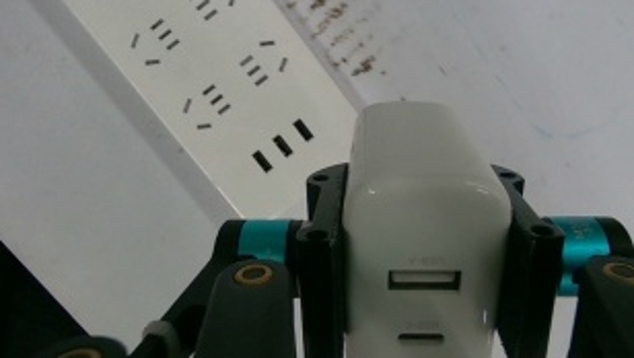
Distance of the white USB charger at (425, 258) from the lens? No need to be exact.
approximately 0.08 meters
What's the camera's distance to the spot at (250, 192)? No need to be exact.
approximately 0.25 meters
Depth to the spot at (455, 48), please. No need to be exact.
approximately 0.26 meters
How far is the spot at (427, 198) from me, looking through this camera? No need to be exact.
approximately 0.08 meters
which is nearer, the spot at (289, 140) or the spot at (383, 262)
the spot at (383, 262)
